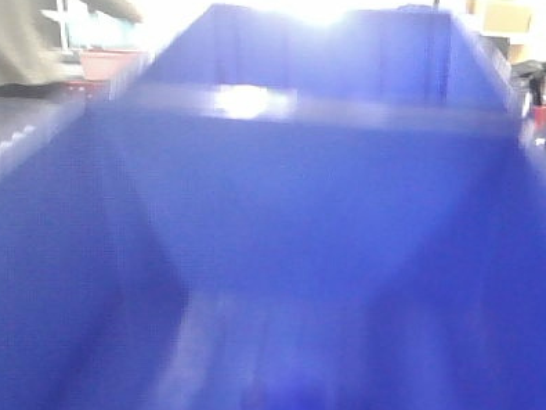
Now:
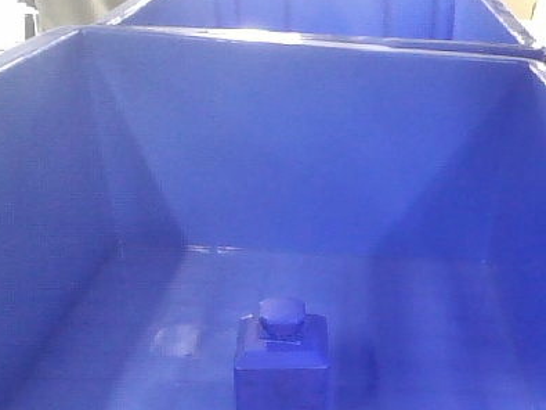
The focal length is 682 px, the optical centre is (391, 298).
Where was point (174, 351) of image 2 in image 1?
[179, 405]
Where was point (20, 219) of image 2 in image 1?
[32, 289]
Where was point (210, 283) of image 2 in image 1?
[213, 336]
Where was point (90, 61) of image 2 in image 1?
[98, 129]
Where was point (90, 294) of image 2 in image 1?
[98, 350]
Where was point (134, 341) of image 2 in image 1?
[140, 398]
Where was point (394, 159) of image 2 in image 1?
[388, 215]
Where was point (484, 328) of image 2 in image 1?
[475, 379]
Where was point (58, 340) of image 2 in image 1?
[68, 398]
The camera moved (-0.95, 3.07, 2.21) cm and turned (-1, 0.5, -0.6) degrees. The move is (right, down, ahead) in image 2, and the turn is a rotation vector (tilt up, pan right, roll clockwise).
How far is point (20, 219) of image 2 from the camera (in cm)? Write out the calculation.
In image 1: (32, 289)
Lens distortion: small
With the camera's turn undone = (32, 289) rotated by (1, -0.5, 0.6) degrees = (24, 273)
Shift in y = 273 - 219 = 54 px
Pixels from centre = 273 - 298 = -25 px
Depth = (focal length × move down - pixels from centre × move ahead) / shift = (682 × 3.07 - (-25) × 2.21) / 54 = (2093.74 - (-55.25)) / 54 = 2148.99 / 54 = 39.8 cm
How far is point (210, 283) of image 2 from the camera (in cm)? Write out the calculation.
In image 1: (213, 336)
Lens distortion: small
With the camera's turn undone = (213, 336) rotated by (1, -0.5, 0.6) degrees = (206, 322)
Shift in y = 322 - 283 = 39 px
Pixels from centre = 322 - 298 = 24 px
Depth = (focal length × move down - pixels from centre × move ahead) / shift = (682 × 3.07 - 24 × 2.21) / 39 = (2093.74 - 53.04) / 39 = 2040.7 / 39 = 52.3 cm
